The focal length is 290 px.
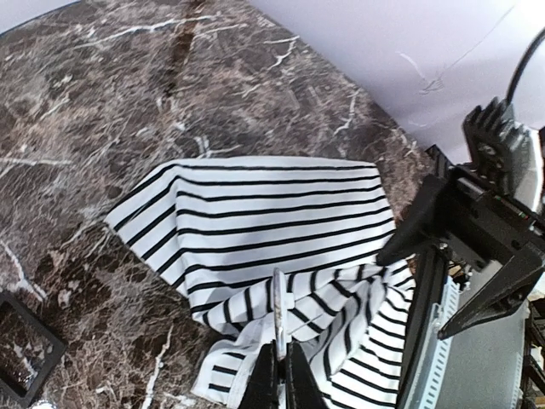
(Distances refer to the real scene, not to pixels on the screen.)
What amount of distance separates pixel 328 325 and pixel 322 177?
222 millimetres

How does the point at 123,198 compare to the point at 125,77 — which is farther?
the point at 125,77

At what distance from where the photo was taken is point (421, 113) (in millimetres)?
584

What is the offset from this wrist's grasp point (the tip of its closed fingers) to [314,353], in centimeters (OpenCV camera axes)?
(3.4, 6.3, 11.5)

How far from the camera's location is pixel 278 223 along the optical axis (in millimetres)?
323

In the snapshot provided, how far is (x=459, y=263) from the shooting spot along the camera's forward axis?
459 millimetres

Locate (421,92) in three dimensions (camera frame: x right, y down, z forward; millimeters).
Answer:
(339, -244, 553)

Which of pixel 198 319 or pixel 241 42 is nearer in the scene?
pixel 198 319

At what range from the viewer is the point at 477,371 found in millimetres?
372

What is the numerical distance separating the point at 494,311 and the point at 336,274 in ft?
0.394

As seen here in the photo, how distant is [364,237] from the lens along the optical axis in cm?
37.5

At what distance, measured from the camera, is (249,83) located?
1.350 feet

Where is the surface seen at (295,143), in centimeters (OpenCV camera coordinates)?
(3.8, -8.2, 39.7)

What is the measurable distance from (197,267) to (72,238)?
4.65 inches

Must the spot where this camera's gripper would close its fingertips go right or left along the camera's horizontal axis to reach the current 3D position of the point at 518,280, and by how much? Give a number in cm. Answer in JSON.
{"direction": "right", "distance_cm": 14.5}

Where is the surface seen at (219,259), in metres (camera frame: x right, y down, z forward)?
(-0.047, 0.054, 0.275)

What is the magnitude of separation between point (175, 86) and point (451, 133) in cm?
59.3

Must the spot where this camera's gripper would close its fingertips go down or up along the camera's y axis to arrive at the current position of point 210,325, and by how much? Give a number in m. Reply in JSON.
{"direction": "down", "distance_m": 0.046}

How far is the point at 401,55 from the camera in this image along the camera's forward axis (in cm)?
52.5

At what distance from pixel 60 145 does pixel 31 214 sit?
8.0 cm

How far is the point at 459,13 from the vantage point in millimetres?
403

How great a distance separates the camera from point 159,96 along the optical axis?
32.9 centimetres

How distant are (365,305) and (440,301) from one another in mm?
304

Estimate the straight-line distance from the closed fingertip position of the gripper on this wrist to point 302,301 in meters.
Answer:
0.128

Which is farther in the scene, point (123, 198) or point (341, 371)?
point (341, 371)

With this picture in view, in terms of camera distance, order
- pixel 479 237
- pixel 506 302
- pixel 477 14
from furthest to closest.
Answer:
pixel 477 14, pixel 479 237, pixel 506 302

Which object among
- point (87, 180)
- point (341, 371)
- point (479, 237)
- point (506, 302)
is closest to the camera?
point (506, 302)
